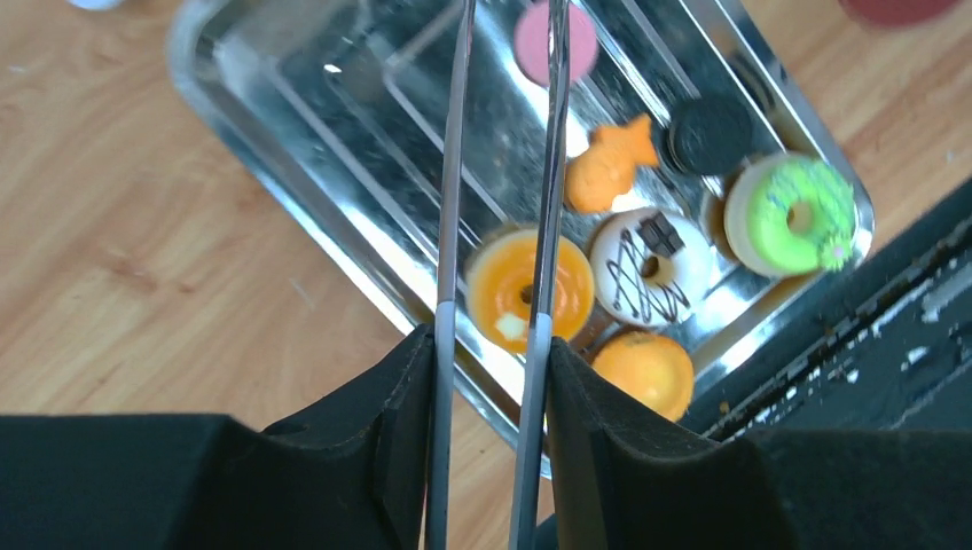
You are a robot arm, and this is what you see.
Is the green donut located at column 805, row 183 the wrong answer to 'which is more to the left in this image, the green donut located at column 805, row 183 or the orange donut located at column 642, row 361?'
(A) no (B) yes
(B)

Always grabbing the rightmost remaining item in view, which of the green donut located at column 805, row 183 or the orange fish pastry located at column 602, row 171 gets picked second?
(A) the green donut (B) the orange fish pastry
(B)

After a pan to centre the steel tray located at column 312, row 77 that stops halfway, on which side of centre does the steel tray located at column 312, row 77 remain, left or right?
(A) left (B) right
(A)

Would you agree or disagree that, from the camera's view, the orange fish pastry is not on the gripper's left?
(A) agree (B) disagree
(A)

Suppose a camera move to centre the steel tray located at column 312, row 77 is too small. Which side of centre will the steel tray located at column 312, row 77 still be on, right or left?
(A) right (B) left
(B)

